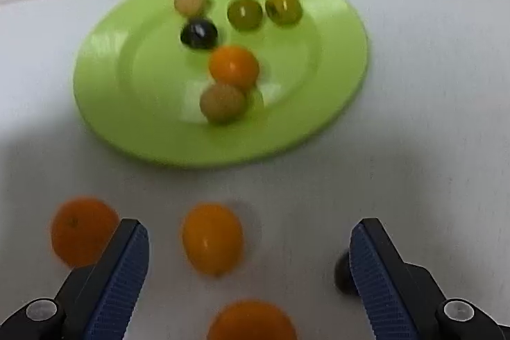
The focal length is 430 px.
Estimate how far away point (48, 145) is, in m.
0.28
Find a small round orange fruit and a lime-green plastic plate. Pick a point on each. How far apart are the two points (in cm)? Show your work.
Small round orange fruit: at (252, 337), depth ≈ 15.7 cm
Lime-green plastic plate: at (140, 83), depth ≈ 30.6 cm
Difference across the image ≈ 13.8 cm
Depth difference = 30.6 - 15.7 = 14.9 cm
Total distance = sqrt(difference across the image^2 + depth difference^2) = sqrt(13.8^2 + 14.9^2) = 20.3 cm
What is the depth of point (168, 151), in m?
0.25
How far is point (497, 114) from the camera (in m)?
0.26
